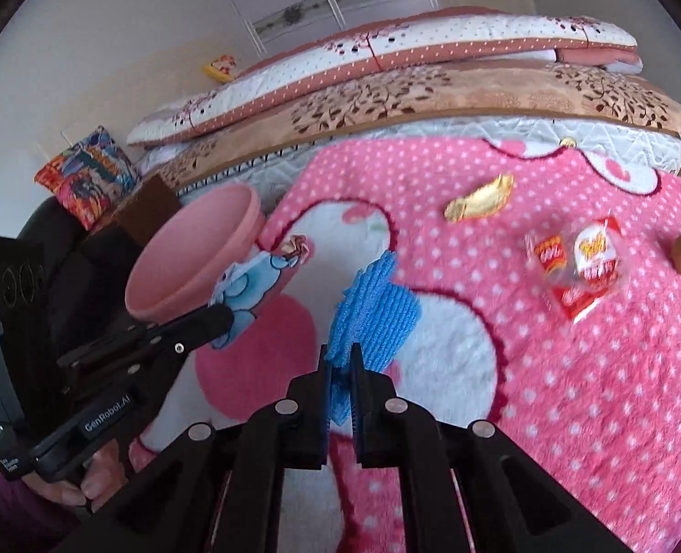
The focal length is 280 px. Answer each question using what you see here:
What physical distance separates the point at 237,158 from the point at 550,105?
675 mm

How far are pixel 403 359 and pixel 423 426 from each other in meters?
0.10

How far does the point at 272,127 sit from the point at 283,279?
554 mm

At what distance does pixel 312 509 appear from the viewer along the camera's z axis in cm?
11.7

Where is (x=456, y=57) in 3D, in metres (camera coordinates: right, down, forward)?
(0.287, -0.550, 0.498)

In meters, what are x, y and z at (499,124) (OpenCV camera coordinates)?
(0.303, -0.293, 0.417)

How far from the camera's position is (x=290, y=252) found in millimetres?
175

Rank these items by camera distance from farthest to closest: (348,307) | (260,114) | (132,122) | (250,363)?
(132,122)
(260,114)
(250,363)
(348,307)

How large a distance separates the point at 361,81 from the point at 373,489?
74.9 centimetres

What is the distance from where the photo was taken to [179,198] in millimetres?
707

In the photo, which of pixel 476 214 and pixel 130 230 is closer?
pixel 476 214

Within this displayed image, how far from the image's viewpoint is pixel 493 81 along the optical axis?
39.6cm

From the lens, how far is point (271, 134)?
1.842 ft

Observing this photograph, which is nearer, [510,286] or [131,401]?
[131,401]

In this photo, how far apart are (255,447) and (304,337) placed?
0.14 m

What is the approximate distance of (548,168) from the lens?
0.701ft

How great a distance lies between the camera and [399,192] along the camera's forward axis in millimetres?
267

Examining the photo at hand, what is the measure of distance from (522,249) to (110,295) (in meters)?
1.08

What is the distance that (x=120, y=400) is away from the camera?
0.08 metres

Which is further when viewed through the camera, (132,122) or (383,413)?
(132,122)

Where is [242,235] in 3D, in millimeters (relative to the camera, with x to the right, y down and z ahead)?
(-97, -41, 264)

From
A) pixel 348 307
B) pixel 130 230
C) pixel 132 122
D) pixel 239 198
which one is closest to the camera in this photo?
pixel 348 307

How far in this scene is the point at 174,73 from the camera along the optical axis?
3.728ft
